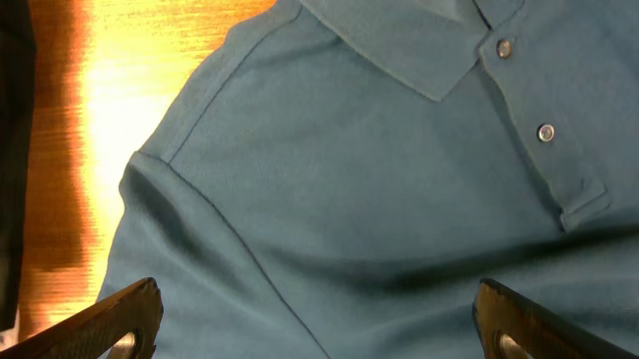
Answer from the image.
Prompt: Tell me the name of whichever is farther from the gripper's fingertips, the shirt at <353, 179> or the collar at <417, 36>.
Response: The collar.

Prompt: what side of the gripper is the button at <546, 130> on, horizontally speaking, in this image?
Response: Right.

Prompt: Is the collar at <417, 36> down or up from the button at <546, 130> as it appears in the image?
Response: Up.

